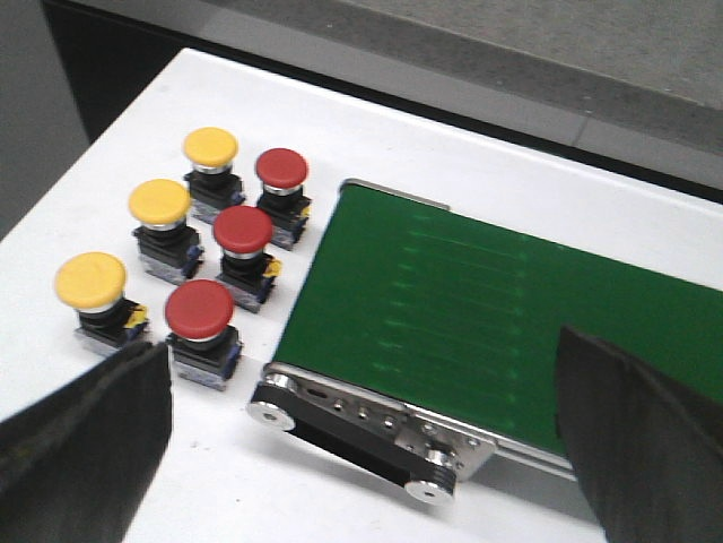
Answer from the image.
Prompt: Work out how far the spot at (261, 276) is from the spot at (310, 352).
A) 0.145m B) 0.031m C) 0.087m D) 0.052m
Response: C)

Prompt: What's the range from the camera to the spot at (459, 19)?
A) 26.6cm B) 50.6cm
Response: B)

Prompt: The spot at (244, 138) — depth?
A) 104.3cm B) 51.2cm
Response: B)

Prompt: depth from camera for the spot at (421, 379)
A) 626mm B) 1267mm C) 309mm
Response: C)

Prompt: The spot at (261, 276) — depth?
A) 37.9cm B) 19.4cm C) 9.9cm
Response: A)

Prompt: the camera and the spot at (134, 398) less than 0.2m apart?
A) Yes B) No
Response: A)

